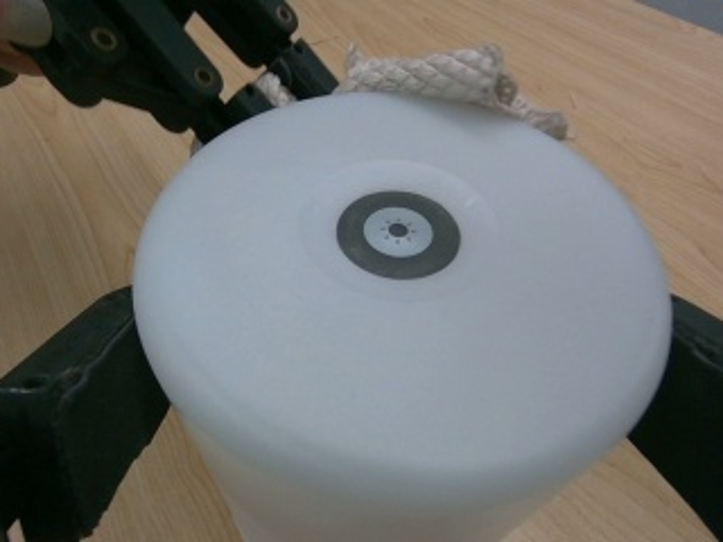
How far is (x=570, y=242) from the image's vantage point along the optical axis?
0.238ft

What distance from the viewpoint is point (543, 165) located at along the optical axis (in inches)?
3.20

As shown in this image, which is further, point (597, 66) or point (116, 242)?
point (597, 66)

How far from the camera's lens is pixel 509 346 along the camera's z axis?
0.201 feet

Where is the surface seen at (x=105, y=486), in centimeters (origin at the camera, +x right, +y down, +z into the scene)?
(-3.6, 3.1, 6.8)

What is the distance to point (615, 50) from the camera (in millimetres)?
381

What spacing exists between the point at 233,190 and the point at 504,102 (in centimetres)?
5.2

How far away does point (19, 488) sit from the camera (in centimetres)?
6.1

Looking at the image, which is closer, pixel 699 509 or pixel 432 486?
pixel 432 486

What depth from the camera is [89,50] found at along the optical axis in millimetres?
100

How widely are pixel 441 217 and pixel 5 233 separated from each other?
9.79 inches

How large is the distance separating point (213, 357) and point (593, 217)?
58 millimetres

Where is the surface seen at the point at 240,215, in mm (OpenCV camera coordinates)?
(-18, -8, 71)

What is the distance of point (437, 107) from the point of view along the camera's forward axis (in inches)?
3.48

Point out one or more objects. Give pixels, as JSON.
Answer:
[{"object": "small grey ring", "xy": [398, 235]}]

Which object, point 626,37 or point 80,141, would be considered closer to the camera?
point 80,141

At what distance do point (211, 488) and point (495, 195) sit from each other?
14.1cm

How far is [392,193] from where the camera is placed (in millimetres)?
75
